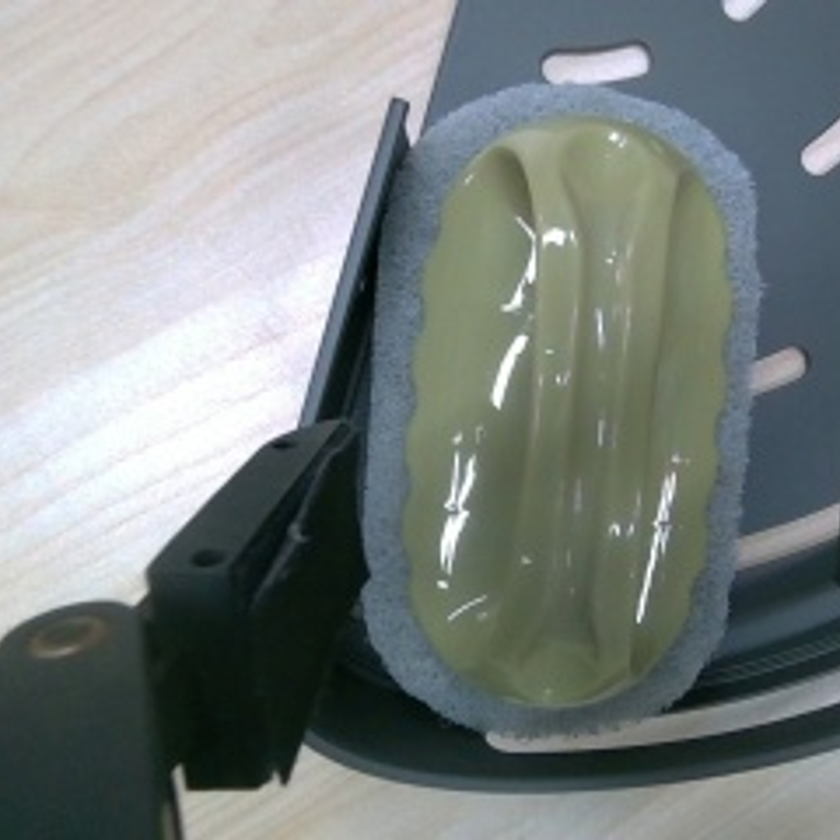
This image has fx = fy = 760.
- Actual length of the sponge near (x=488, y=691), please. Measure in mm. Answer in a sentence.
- At full length, the sponge near (x=488, y=691) measures close to 137 millimeters.
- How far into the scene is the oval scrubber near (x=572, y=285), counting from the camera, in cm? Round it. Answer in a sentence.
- The oval scrubber near (x=572, y=285) has a depth from the camera of 14 centimeters.
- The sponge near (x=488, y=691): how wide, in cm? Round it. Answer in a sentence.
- The sponge near (x=488, y=691) measures 8 centimeters across.
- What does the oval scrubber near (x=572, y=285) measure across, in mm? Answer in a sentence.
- Side to side, the width of the oval scrubber near (x=572, y=285) is about 78 millimeters.
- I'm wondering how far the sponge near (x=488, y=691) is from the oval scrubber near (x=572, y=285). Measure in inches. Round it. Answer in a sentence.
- The real-world distance between the oval scrubber near (x=572, y=285) and the sponge near (x=488, y=691) is approximately 3 inches.
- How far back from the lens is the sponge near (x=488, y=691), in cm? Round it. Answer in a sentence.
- Along the camera's viewing axis, the sponge near (x=488, y=691) is 15 centimeters out.
